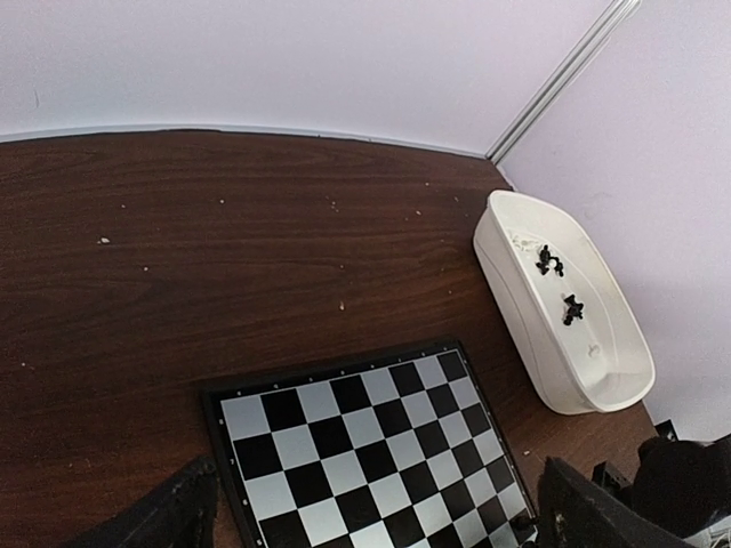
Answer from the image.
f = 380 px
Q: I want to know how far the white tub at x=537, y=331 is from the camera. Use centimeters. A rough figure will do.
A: 43 cm
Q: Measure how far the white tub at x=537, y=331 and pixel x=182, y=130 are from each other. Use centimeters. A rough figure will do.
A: 51 cm
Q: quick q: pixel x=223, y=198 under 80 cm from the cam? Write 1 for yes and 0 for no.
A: 1
